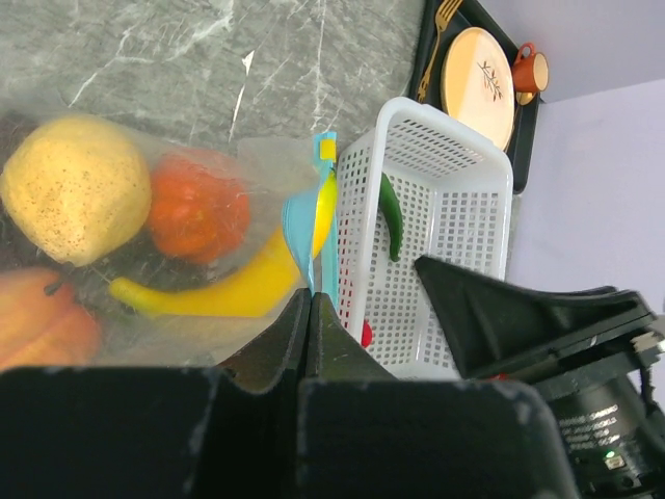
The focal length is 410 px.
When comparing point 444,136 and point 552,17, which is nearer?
point 444,136

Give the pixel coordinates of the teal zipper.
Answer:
(299, 227)

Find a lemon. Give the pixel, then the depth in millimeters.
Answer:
(73,187), 205 millimeters

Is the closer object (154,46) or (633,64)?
(154,46)

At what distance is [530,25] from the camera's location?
66.5cm

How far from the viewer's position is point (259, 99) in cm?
41.6

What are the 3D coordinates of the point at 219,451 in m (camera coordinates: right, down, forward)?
(-0.011, 0.020, 0.040)

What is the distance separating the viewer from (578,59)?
709 millimetres

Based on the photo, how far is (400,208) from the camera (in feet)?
1.816

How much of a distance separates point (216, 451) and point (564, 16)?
0.801 metres

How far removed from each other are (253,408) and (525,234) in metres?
0.877

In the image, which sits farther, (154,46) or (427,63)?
(427,63)

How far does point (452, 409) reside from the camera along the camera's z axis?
32 millimetres

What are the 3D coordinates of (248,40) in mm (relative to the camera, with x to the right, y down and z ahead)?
(-82, -212, 404)

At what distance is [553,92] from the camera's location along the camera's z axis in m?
0.806

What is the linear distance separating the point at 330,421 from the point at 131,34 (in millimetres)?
399

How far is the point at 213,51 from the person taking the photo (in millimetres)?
382

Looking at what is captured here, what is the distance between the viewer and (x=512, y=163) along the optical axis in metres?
0.737

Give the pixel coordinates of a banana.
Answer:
[223, 290]

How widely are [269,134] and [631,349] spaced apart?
35.5cm
